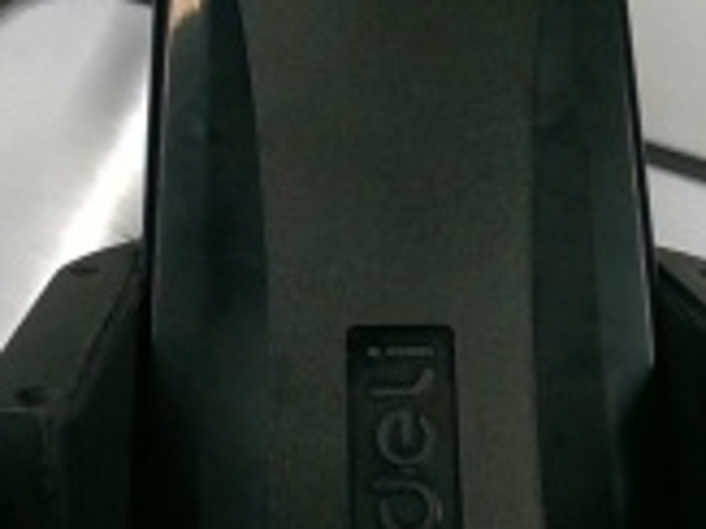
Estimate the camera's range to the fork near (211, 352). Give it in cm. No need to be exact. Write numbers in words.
not in this picture
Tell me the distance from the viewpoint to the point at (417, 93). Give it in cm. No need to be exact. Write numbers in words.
nine centimetres
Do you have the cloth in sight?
no
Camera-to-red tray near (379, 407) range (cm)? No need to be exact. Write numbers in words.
not in view
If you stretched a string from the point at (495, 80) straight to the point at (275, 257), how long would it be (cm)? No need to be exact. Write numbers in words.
three centimetres
